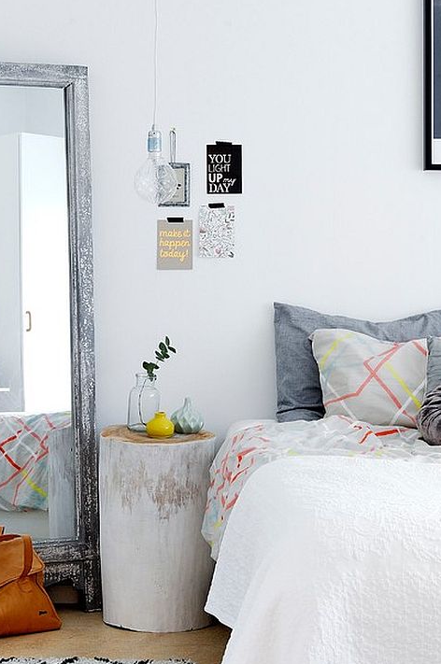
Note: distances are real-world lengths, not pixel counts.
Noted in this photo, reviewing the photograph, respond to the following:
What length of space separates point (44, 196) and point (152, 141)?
0.43 metres

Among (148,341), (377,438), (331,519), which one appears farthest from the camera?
(148,341)

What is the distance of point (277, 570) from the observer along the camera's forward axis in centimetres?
203

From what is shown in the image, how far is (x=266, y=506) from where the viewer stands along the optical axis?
7.73ft

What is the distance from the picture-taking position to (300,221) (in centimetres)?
379

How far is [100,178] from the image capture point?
372 centimetres

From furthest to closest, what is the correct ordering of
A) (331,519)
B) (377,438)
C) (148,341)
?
(148,341) > (377,438) > (331,519)

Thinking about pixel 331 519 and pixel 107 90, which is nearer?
pixel 331 519

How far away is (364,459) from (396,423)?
0.77 m

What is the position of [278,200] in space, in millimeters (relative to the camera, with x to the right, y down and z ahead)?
(206, -465, 3781)

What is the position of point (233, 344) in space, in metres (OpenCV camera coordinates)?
(0.04, 0.04, 3.78)

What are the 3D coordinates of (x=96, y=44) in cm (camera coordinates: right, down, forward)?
(-43, -100, 371)

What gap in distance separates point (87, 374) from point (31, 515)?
52 centimetres

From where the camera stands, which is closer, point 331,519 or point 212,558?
point 331,519

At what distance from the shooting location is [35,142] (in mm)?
3590

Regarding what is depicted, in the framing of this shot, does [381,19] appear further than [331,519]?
Yes

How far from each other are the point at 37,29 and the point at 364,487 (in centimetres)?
219

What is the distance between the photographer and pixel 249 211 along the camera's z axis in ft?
12.4

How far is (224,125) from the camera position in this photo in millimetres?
3757

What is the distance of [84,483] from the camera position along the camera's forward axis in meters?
3.59

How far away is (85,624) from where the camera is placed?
344 centimetres

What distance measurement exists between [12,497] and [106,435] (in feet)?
1.38

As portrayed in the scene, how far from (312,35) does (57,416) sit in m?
1.61
